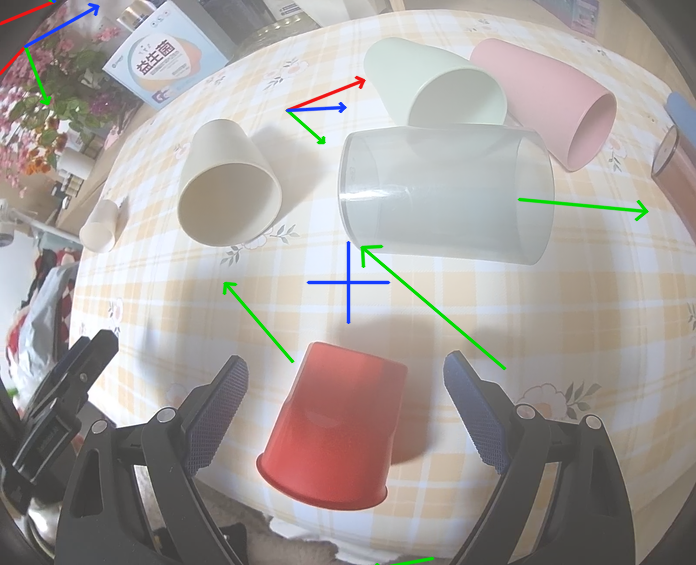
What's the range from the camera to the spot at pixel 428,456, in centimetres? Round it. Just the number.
13
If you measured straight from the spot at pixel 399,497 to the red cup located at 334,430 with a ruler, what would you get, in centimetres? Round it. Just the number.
9
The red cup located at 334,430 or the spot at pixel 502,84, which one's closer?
red cup located at 334,430
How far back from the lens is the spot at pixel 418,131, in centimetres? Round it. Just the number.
10
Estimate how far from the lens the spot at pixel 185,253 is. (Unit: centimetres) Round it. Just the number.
22
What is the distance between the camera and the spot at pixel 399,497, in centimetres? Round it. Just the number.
12
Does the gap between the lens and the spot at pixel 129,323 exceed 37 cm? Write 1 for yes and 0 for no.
0
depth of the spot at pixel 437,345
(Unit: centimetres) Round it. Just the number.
14
